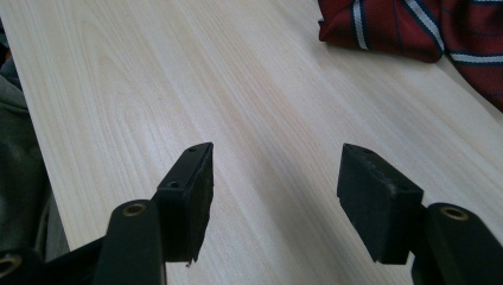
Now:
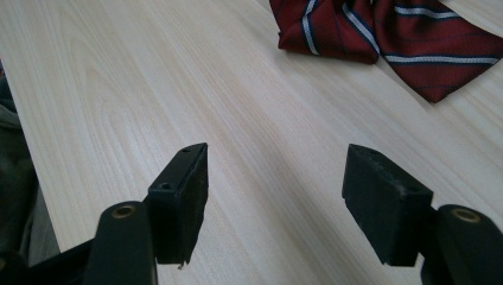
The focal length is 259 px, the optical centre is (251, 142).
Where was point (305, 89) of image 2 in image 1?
[348, 90]
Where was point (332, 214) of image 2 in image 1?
hidden
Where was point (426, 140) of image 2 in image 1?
[496, 159]
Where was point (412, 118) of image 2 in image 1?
[479, 131]
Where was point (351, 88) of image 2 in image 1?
[404, 91]
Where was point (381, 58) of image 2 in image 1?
[444, 57]
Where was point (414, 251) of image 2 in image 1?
on the gripper
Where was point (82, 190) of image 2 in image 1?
[95, 193]
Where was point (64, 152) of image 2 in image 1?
[76, 149]
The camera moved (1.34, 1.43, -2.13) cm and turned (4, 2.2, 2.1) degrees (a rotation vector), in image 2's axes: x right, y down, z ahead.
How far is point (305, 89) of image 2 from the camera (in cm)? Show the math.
In image 1: (348, 90)
Lens distortion: small
With the camera's turn undone = (348, 90) rotated by (-4, -2.2, -2.1) degrees = (334, 106)
Disparity in x = 334 − 305 = 29 px
Pixels from centre = 334 − 251 = 83 px
Depth = (focal length × move right − pixels from centre × move ahead) / disparity = (259 × 1.34 − 83 × (-2.13)) / 29 = (347.06 − (-176.79)) / 29 = 523.85 / 29 = 18.1 cm
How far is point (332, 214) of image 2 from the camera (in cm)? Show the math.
In image 1: hidden, so can't triangulate
Estimated depth ≈ 14.9 cm
